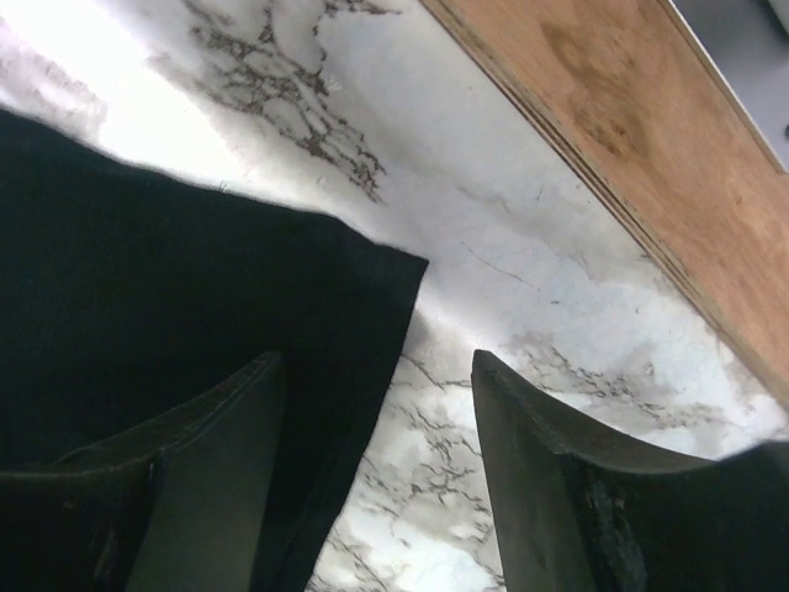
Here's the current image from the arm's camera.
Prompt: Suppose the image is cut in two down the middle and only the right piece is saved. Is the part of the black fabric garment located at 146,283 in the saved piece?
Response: No

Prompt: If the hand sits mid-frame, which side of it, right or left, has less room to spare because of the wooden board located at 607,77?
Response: Right

